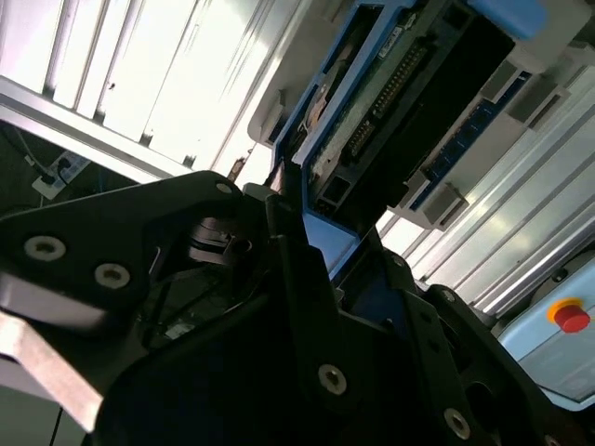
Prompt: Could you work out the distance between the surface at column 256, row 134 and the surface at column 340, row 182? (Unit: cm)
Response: 19.5

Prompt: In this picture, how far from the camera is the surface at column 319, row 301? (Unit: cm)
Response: 8.3

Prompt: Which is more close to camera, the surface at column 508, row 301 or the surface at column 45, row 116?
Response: surface at column 45, row 116

